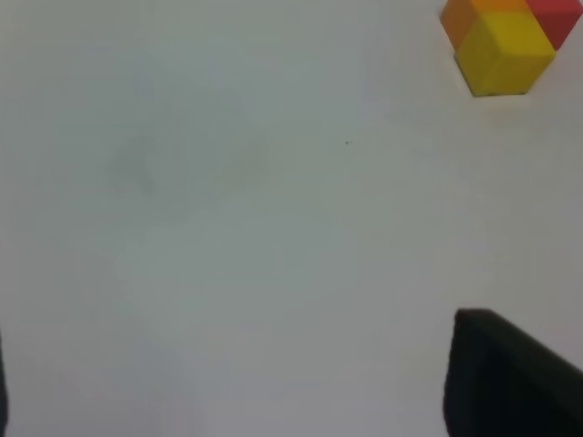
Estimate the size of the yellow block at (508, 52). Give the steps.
Actual size ≈ 6.3 cm
Opposite edges: (457, 55), (553, 51)
Size in the image = √((553 - 457)² + (55 - 51)²) = 96 px
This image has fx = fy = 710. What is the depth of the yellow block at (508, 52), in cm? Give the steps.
Depth = focal length × actual size / size in the image = 710 × 6.3 / 96 = 46.6 cm
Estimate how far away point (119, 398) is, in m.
0.34
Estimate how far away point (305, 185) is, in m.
0.43
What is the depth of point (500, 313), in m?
0.39
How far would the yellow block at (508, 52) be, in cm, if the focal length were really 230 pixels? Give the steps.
Depth = focal length × actual size / size in the image = 230 × 6.3 / 96 = 15.1 cm
